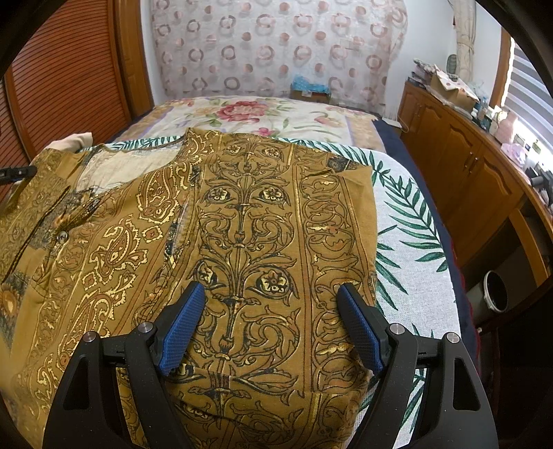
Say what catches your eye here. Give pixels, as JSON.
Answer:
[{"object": "pot", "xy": [496, 290]}, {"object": "wooden cabinet", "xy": [460, 166]}]

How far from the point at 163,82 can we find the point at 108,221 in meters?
2.22

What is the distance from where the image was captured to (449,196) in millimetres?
919

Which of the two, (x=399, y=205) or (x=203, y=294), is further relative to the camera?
(x=399, y=205)

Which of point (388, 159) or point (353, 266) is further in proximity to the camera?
point (388, 159)

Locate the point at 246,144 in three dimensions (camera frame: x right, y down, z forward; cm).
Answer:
(-2.4, -8.6, 20.5)

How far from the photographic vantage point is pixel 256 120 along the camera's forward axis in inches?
35.66

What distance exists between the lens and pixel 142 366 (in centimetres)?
4.9

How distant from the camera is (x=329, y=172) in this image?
181 millimetres

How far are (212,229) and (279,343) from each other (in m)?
0.09

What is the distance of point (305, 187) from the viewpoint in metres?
0.17

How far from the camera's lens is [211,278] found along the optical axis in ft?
0.40

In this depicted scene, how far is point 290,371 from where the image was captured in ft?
0.28

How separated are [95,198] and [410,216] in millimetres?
292

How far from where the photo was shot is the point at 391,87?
1338 mm

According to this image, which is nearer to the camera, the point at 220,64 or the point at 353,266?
the point at 353,266

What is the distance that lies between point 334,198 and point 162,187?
147mm

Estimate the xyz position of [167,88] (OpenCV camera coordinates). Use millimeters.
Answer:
(-1019, -1401, 1605)
